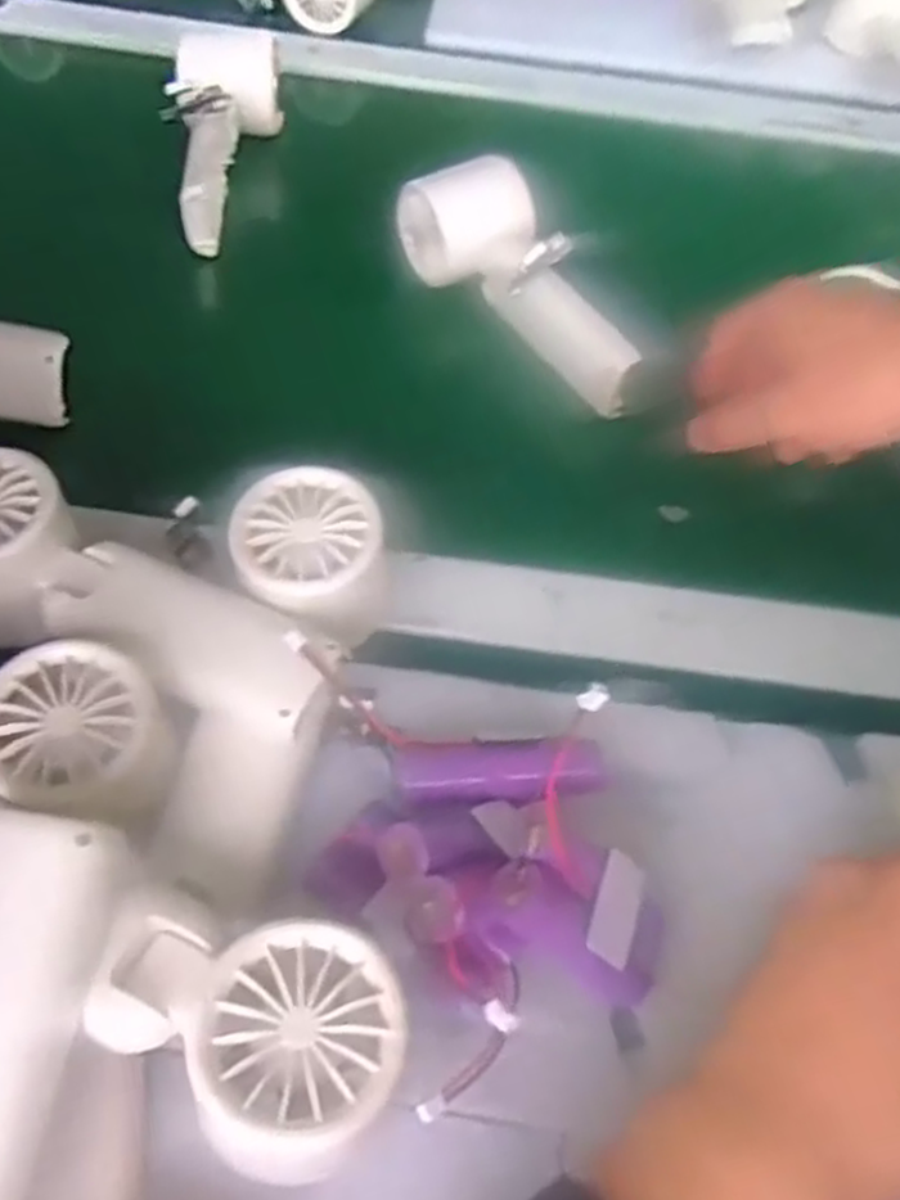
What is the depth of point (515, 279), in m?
0.457
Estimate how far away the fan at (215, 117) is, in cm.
54.1
